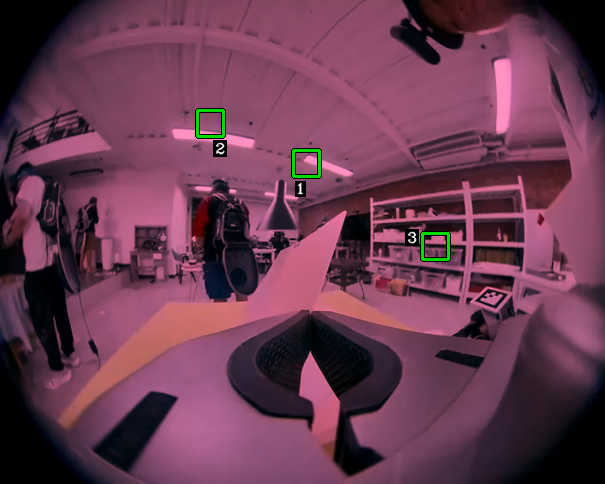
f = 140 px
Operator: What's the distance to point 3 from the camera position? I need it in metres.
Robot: 2.2 m
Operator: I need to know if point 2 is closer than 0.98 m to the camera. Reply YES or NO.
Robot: NO
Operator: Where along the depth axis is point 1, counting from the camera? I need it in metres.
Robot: 3.3 m
